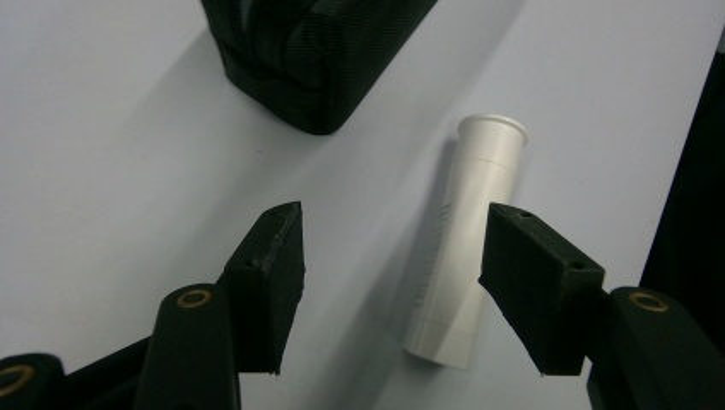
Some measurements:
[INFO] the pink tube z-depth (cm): No pink tube in view.
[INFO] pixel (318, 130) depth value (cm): 15.1
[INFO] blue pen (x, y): Not in frame.
